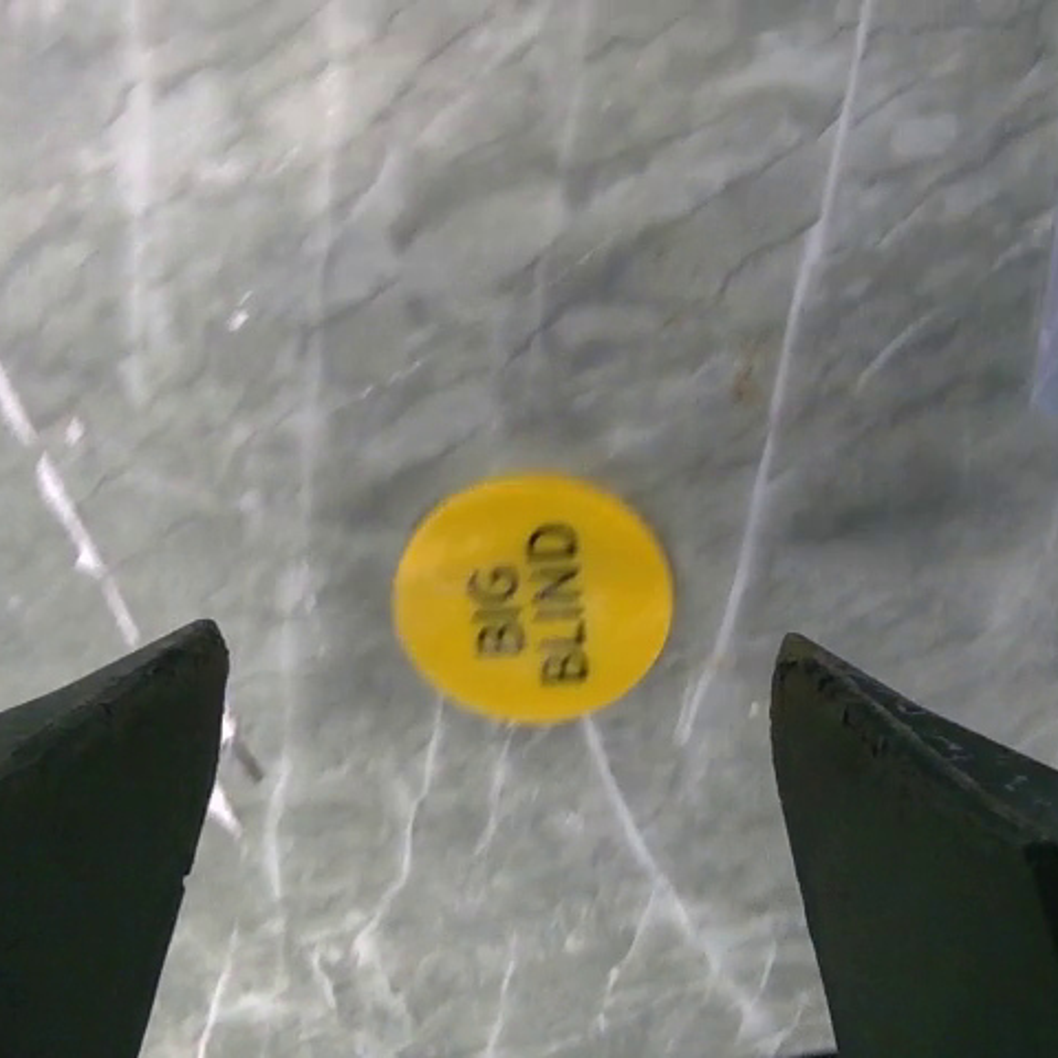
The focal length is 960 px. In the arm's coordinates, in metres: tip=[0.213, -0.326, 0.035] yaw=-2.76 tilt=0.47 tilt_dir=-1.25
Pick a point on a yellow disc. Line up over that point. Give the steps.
Yellow disc: at (530, 594)
Going straight down, the gripper lands at: (500, 583)
Error right in the image ≈ 0.006 m
Error up in the image ≈ -0.002 m
Image right, in the arm's axes = (cos(yaw), sin(yaw)) = (cos(-2.76), sin(-2.76)) = (-0.928, -0.372)
Image up, in the arm's axes = (-sin(yaw), cos(yaw)) = (0.372, -0.928)
Move = error right × image right + error up × image up = 0.006 × (-0.928, -0.372) + (-0.002) × (0.372, -0.928) = (-0.006, 0.000) m
New position = tip + move = (0.213, -0.326) + (-0.006, 0.000) = (0.207, -0.326) m
Distance to move = √((-0.006)² + 0.000²) = 0.006 m
Lined up before the move (within 0.02 m)? 0.006 < 0.02, so yes
